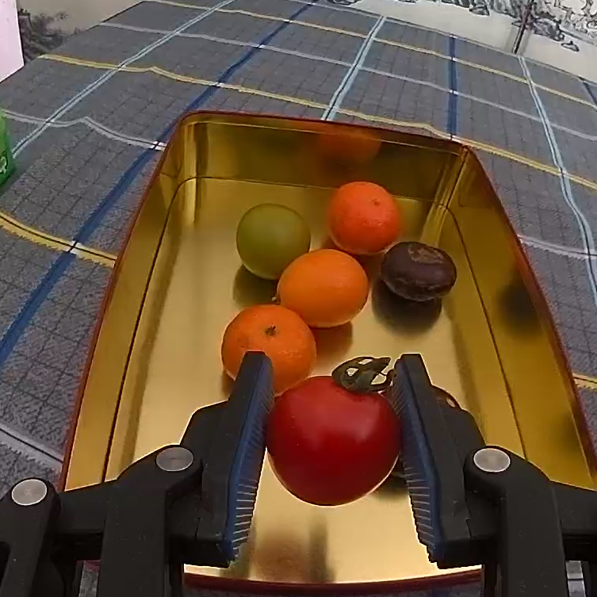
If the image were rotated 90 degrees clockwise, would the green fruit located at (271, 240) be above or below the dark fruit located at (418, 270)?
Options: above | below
above
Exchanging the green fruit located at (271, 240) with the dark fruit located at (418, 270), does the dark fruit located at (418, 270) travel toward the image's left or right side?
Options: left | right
left
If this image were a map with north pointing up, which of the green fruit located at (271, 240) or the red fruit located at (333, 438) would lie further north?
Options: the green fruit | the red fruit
the green fruit
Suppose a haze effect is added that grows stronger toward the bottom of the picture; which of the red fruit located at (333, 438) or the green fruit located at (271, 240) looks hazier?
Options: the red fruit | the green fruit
the red fruit
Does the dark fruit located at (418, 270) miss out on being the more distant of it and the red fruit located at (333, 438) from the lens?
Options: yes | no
no
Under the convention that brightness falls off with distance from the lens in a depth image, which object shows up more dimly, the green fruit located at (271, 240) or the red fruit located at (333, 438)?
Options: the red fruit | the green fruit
the green fruit
